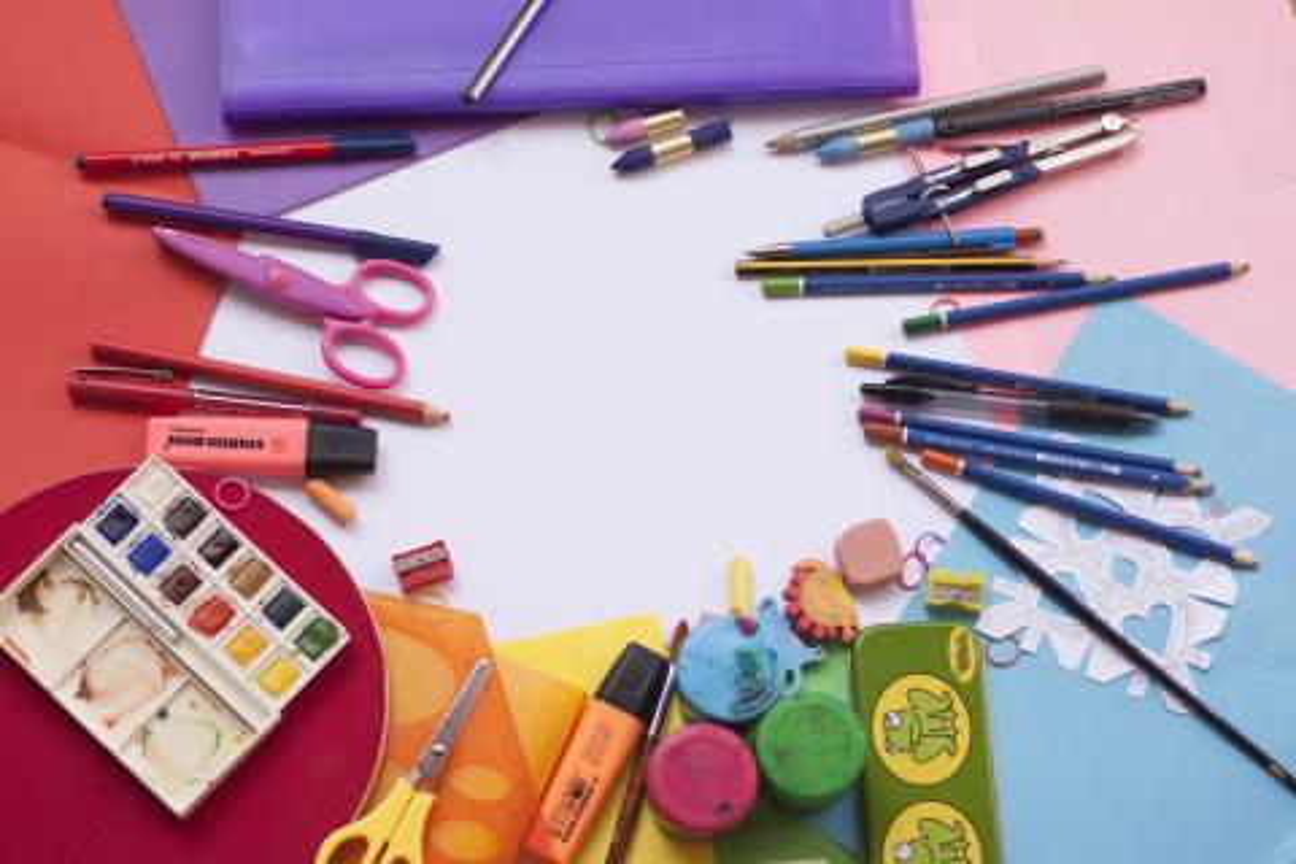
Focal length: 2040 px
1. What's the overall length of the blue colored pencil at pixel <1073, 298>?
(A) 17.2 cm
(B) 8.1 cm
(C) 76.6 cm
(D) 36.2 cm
A
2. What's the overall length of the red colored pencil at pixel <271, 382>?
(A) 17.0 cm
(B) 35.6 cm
A
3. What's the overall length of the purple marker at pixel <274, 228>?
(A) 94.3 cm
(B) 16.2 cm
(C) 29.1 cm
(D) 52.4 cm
B
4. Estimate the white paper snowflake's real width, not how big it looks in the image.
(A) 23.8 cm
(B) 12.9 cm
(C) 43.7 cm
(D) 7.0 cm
B
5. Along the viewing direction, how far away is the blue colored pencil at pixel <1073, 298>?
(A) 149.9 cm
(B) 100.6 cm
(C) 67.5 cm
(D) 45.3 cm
B
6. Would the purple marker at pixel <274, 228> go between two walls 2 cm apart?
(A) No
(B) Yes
B
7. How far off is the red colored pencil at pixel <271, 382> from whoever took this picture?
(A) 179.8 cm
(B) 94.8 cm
B
